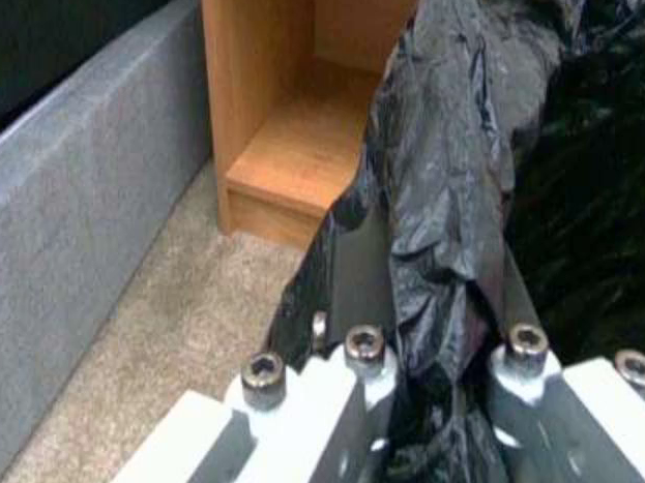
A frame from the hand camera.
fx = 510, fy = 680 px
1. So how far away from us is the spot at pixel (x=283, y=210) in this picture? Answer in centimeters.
About 63.8 cm
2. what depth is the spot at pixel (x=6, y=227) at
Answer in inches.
About 16.8 in
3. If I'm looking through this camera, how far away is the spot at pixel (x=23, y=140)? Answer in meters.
About 0.452 m
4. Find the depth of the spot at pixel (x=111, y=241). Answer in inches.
About 21.9 in
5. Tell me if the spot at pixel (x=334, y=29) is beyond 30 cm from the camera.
Yes
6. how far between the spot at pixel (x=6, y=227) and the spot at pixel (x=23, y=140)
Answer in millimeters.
About 63 mm
